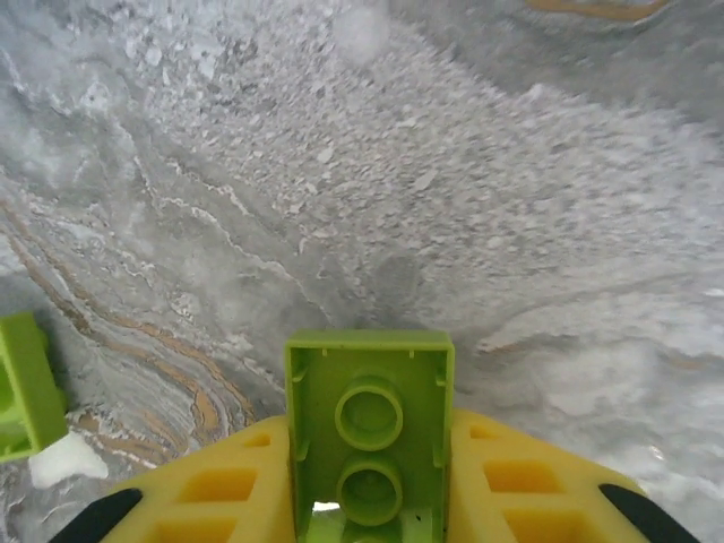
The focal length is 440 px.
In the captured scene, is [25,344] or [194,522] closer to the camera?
[194,522]

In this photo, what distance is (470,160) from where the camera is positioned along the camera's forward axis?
9.6 cm

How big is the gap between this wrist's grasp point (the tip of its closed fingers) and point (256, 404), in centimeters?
3.0

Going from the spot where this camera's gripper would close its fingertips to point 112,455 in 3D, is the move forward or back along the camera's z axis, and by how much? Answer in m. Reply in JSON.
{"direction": "forward", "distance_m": 0.018}

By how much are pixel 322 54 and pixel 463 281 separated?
59mm

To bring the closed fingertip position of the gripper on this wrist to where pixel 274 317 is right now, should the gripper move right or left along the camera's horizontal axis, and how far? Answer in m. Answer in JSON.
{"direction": "left", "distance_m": 0.022}

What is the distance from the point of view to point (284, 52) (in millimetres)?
98

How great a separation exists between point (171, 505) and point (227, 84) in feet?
0.277

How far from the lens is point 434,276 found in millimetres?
99

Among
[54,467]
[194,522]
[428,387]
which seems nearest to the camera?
[194,522]

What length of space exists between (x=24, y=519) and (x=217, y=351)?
0.237ft

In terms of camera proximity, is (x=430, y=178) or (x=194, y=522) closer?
(x=194, y=522)

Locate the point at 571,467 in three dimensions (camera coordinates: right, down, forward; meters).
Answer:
(0.033, 0.031, 0.070)

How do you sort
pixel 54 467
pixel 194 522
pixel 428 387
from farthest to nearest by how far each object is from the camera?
pixel 54 467, pixel 428 387, pixel 194 522

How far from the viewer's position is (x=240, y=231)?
103 millimetres

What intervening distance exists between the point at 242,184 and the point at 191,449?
0.218ft

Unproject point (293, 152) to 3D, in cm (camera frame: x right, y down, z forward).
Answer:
(-1.6, -2.7, 10.0)

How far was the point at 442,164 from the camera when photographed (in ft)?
0.317

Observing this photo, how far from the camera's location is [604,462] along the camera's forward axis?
10.0cm

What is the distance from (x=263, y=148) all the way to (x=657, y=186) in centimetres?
8.6

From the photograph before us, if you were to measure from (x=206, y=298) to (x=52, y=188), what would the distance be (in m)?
0.046

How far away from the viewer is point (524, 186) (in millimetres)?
96

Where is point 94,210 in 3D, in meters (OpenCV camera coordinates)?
(-0.065, -0.015, 0.105)

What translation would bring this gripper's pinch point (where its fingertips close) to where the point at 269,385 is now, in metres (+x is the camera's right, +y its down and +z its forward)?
(-0.024, -0.008, 0.012)

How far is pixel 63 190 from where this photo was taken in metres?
0.106

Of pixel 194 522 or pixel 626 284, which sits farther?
pixel 626 284

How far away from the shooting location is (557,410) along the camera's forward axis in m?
0.100
